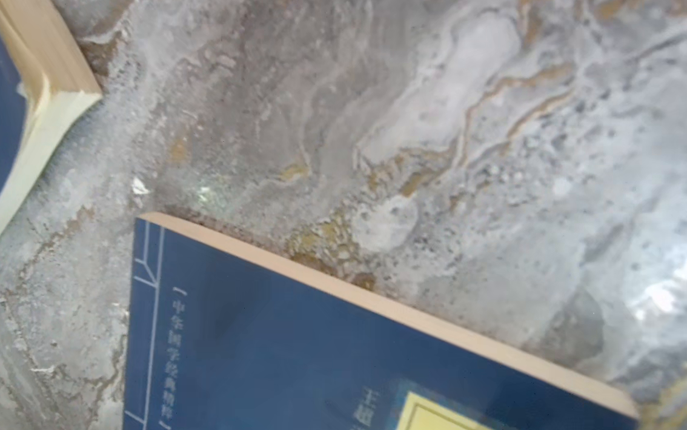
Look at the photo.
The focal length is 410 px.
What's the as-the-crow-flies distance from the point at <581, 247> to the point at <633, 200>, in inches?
0.5 in.
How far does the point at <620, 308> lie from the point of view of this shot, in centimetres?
9.0 cm.
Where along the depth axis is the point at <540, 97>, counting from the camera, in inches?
3.6 in.
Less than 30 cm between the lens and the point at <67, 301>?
Yes.
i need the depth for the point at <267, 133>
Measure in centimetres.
11.3 cm.
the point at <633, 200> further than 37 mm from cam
Yes.
